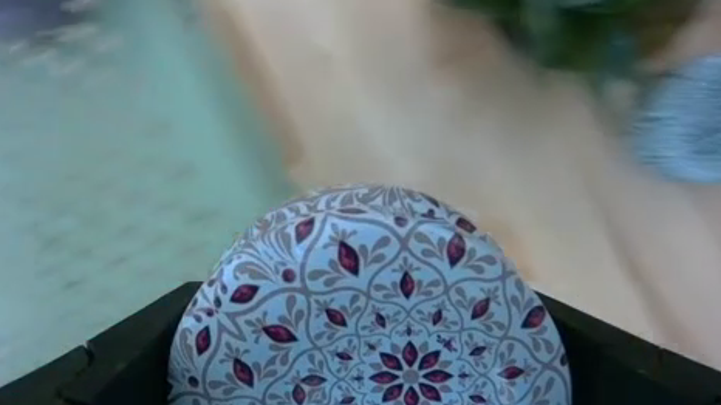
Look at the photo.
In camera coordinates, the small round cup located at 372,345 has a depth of 7.3 cm.
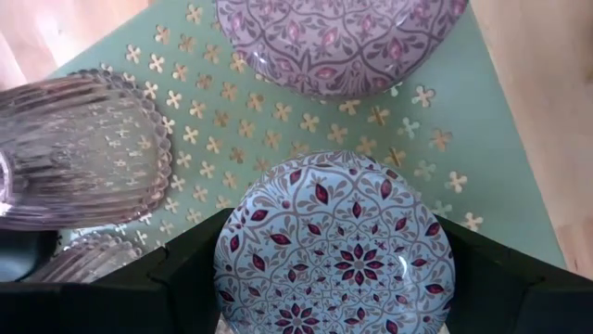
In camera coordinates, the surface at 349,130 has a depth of 9.5 cm.
